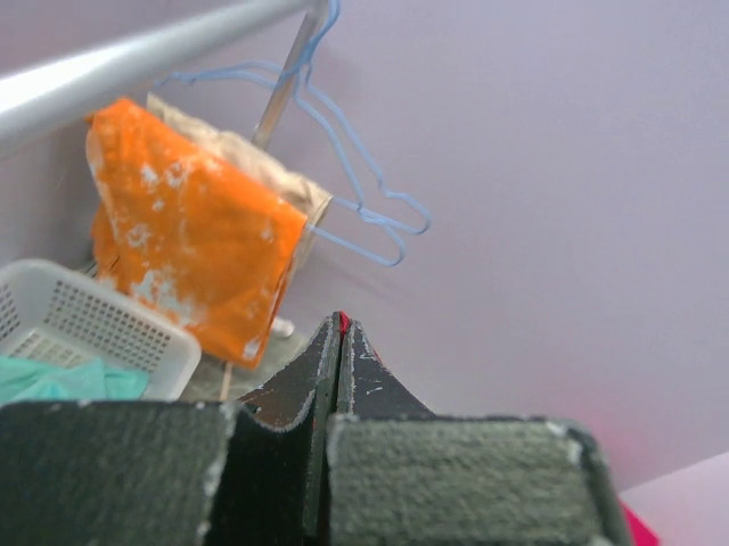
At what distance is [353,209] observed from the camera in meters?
0.685

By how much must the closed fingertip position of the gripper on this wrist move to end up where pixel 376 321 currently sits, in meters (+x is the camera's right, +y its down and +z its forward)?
(0.031, 0.066, 0.669)

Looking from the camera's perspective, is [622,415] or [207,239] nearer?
[207,239]

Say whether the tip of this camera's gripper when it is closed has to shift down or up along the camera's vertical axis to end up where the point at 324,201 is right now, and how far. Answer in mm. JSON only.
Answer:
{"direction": "up", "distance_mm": 109}

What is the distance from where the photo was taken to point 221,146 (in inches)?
21.49

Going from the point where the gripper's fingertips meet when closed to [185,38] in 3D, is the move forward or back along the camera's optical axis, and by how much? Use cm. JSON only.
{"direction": "forward", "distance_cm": 5.8}

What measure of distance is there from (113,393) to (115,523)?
2.144ft

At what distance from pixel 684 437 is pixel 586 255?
491 mm

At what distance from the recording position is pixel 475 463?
0.102 feet

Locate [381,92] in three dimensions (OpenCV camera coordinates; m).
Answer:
(0.023, -0.236, 0.572)

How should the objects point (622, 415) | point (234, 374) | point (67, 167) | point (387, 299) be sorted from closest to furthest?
point (67, 167) → point (234, 374) → point (387, 299) → point (622, 415)

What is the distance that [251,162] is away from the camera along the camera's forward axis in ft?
1.783

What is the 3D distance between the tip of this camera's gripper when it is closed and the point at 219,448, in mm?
115

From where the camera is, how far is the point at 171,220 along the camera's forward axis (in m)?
0.526

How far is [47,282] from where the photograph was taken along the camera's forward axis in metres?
0.582

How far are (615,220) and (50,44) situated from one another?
0.689 m

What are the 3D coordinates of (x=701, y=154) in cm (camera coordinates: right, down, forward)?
(41.3, -14.9, 53.9)

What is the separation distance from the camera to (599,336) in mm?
746

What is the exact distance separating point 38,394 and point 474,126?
620 mm

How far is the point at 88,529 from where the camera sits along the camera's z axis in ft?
0.093

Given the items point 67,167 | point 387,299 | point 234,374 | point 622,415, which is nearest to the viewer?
point 67,167

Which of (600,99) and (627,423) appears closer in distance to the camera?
(600,99)

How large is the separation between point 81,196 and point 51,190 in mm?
70

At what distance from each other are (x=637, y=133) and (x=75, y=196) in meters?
0.743

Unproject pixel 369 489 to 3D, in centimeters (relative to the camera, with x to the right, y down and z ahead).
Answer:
(0.0, 1.4, 3.0)

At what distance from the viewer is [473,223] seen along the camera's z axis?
662mm

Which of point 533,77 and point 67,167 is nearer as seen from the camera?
point 533,77
